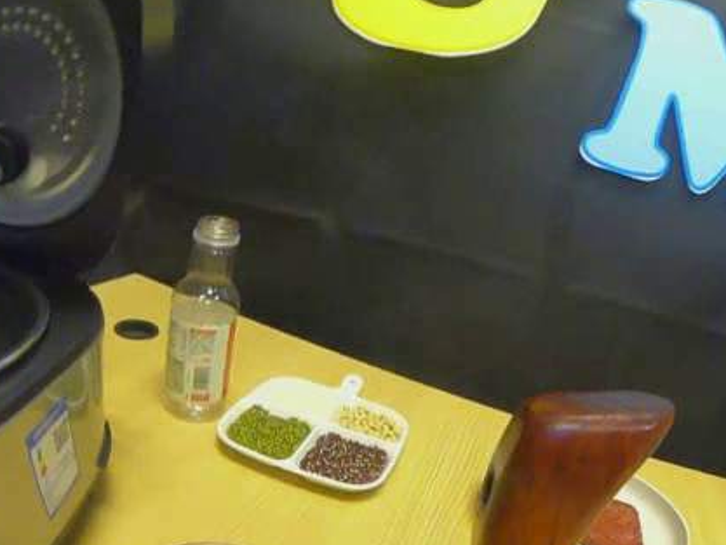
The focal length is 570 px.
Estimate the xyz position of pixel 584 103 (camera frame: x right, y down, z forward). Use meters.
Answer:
(0.275, -0.261, 0.670)

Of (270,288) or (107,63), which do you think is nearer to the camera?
(107,63)

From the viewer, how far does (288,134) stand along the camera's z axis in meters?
0.75

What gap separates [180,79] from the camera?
0.77m

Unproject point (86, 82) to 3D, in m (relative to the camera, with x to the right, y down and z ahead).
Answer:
(-0.164, -0.123, 0.273)

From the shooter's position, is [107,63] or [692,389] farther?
[692,389]

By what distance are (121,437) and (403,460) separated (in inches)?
10.31

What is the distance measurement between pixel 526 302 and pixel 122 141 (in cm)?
57.7

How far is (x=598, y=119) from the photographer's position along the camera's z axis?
0.67 meters

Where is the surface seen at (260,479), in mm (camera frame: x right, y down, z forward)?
(-92, 186, 427)

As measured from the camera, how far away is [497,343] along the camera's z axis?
74.1 cm

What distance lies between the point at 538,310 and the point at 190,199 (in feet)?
1.74

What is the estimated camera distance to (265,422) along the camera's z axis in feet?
1.64

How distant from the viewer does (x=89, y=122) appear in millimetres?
286

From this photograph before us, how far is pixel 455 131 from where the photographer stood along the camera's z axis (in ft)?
2.33

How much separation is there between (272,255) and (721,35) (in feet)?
2.39

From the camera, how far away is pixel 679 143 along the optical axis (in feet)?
2.12

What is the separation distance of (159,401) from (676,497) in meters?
0.55

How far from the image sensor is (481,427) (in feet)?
1.91

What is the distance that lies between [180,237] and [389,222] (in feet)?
1.04

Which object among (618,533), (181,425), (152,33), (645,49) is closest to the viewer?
(152,33)

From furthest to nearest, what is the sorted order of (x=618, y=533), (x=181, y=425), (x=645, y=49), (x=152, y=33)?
(x=645, y=49) → (x=181, y=425) → (x=618, y=533) → (x=152, y=33)
